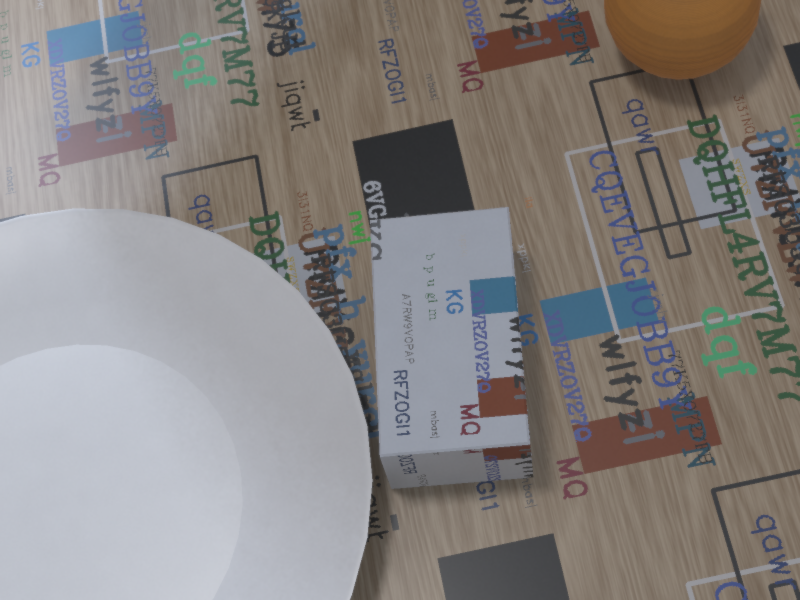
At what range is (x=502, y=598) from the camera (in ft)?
1.858

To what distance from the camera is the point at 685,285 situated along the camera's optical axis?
0.615 meters

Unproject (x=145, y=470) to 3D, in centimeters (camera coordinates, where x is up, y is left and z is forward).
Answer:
(-6.9, 10.3, 60.2)

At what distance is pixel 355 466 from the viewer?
0.572m

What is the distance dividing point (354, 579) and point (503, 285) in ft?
0.417

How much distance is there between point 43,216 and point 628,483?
27.0cm

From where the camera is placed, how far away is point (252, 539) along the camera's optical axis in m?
0.582

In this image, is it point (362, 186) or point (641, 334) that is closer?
point (641, 334)

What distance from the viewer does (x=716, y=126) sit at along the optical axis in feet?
2.123

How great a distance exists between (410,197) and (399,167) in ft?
0.054

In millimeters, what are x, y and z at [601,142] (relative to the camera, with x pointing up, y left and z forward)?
(69, -88, 650)

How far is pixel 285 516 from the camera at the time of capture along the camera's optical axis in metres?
0.580

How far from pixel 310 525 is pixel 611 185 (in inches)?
7.75

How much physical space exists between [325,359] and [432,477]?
63 mm

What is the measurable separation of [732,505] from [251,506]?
0.613 ft

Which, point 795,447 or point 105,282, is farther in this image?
point 105,282

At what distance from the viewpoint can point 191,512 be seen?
1.941 ft

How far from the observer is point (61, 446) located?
2.004 ft

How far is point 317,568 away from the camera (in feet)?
1.839

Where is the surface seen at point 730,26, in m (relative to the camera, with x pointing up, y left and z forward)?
(0.113, -0.137, 0.616)
